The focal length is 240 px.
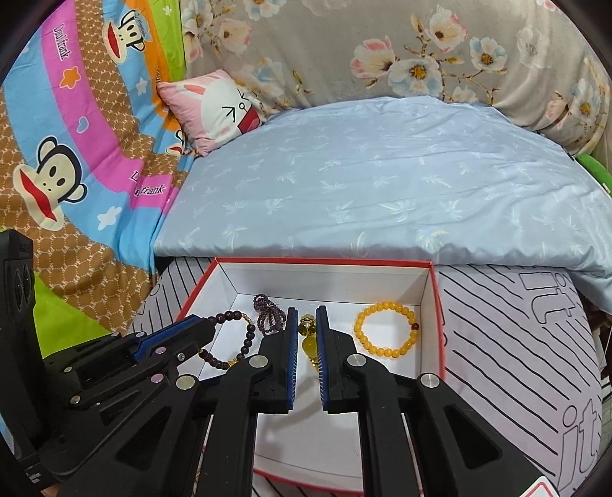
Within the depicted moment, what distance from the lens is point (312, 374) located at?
20.3cm

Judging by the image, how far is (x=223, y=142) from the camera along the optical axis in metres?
0.74

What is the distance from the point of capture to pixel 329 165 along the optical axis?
433 millimetres

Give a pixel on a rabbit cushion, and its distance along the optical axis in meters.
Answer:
[214, 111], 0.677 meters

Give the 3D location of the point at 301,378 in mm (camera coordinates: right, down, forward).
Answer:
(-6, 113, 202)

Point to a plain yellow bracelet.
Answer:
(386, 333)

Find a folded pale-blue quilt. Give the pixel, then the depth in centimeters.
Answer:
(382, 184), 35.1 centimeters

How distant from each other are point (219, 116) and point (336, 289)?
2.556 feet

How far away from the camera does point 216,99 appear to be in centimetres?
67.2

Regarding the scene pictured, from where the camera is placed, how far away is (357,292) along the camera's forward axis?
23.7 centimetres

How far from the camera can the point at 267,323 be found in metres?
0.24

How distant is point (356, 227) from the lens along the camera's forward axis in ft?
0.95

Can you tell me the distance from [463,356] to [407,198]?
0.22 m

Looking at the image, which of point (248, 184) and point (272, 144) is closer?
point (248, 184)

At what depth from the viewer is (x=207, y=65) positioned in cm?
70.1

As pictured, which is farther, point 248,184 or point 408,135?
point 408,135

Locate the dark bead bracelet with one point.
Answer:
(244,337)

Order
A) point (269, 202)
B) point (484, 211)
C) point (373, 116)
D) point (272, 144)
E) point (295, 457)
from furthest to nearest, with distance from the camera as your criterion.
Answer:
point (373, 116) → point (272, 144) → point (269, 202) → point (484, 211) → point (295, 457)

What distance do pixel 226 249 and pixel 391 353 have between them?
0.25m

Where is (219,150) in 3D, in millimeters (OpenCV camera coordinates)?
(-294, -357, 700)

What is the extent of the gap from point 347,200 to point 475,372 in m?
0.28

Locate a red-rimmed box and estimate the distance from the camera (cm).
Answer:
(321, 261), 22.2 cm
